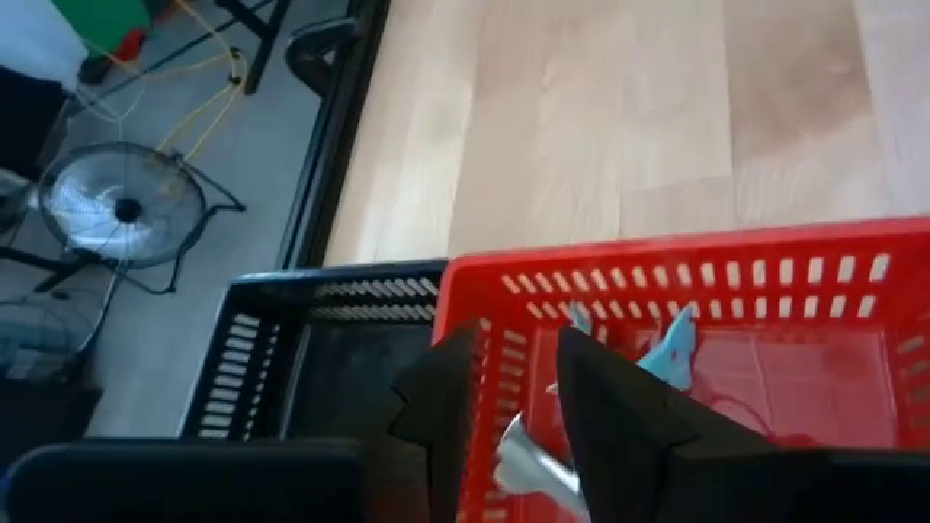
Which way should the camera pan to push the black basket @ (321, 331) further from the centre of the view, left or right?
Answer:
right
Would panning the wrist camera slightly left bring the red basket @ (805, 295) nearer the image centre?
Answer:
no
